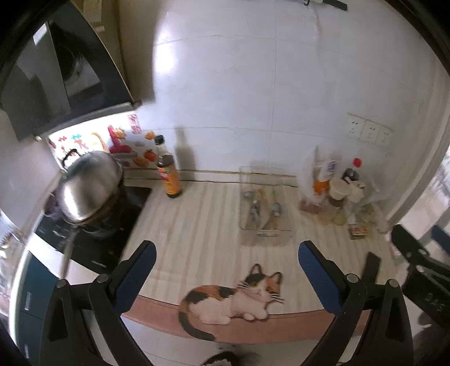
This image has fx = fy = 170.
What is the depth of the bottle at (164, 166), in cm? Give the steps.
Physical size ≈ 5.5 cm
Edges: (157, 168), (174, 164)
Size in the image = √((174 − 157)² + (168 − 164)²) = 17 px
Distance from the camera = focal length × physical size ÷ size in the image = 170 × 5.5 ÷ 17 = 55.0 cm
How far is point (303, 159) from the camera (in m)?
0.542
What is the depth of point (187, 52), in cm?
35.3
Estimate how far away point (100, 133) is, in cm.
54.4
